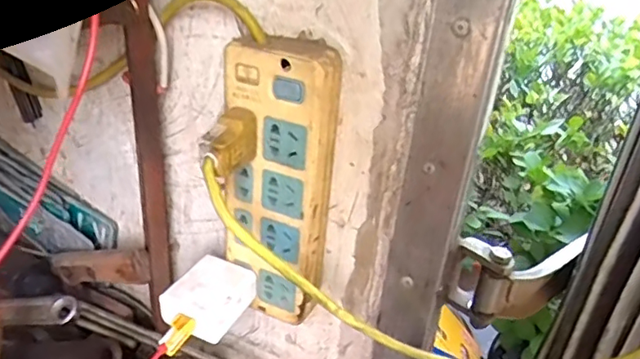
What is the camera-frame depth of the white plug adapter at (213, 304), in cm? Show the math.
Opposite edges: (248, 269), (192, 335)
Physical span across the line of sight ≈ 7.0 cm
Span in the image = sqrt((248 - 192)^2 + (335 - 269)^2) = 87 px
Focal length ≈ 550 px
Distance = focal length * physical span / span in the image = 550 * 7.0 / 87 = 44.3 cm
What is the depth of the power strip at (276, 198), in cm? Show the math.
Opposite edges: (281, 36), (281, 321)
Physical span across the line of sight ≈ 21.9 cm
Span in the image = 321 - 36 = 285 px
Distance = focal length * physical span / span in the image = 550 * 21.9 / 285 = 42.3 cm
